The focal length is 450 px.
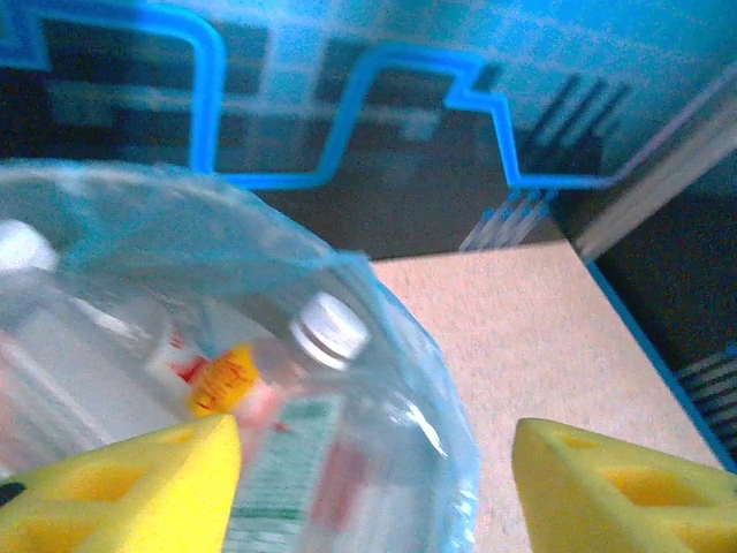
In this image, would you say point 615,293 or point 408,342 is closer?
point 408,342

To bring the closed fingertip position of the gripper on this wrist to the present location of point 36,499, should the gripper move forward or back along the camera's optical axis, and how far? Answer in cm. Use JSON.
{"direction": "back", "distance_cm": 3.3}

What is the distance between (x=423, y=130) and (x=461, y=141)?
5.5 centimetres

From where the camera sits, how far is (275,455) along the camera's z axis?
0.176m

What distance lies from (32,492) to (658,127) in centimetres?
70.8

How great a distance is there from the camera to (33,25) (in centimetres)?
24.9

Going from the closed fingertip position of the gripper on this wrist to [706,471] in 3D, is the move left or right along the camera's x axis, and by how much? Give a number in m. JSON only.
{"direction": "right", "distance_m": 0.049}

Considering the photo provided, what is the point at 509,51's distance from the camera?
0.387m

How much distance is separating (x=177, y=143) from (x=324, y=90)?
0.398ft

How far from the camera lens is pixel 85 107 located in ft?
0.973

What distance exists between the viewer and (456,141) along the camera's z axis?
46.3 centimetres

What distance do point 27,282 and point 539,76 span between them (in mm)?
436

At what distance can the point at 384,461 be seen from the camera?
0.180m

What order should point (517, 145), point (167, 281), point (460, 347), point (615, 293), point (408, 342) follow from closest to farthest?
1. point (408, 342)
2. point (167, 281)
3. point (517, 145)
4. point (460, 347)
5. point (615, 293)

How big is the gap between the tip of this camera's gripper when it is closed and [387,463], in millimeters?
95

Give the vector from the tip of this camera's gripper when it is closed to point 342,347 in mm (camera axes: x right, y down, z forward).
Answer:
(-12, -5, 91)

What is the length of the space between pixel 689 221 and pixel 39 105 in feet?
2.586

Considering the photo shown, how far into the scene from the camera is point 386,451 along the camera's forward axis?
181 millimetres

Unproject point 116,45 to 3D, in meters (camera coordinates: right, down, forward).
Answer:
(-0.154, -0.141, 0.272)

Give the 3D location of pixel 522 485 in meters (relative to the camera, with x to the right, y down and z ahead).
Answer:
(0.031, 0.042, 0.088)

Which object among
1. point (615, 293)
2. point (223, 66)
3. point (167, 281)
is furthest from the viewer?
point (615, 293)

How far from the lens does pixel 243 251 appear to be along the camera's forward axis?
20.6cm

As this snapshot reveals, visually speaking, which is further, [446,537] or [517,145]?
[517,145]

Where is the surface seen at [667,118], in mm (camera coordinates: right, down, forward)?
(384, -203, 570)

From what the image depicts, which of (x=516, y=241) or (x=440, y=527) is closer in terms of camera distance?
(x=440, y=527)

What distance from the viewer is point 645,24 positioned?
16.43 inches
